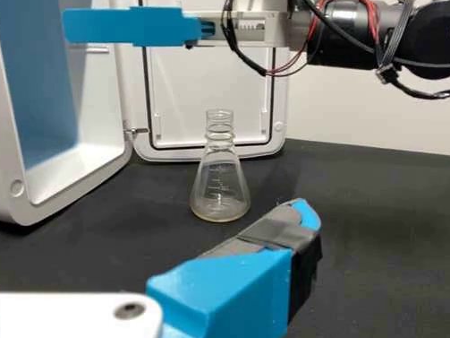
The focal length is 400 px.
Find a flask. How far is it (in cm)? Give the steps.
Location: (219, 195)
Endpoints: (220, 109), (220, 221)
Span in pixels = 221 - 109 = 112 px
True span: about 14.0 cm
Distance from the camera = focal length * true span / span in pixels = 400 * 14.0 / 112 = 50.0 cm
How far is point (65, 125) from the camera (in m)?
0.653
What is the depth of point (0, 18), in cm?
52.2
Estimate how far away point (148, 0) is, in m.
0.609
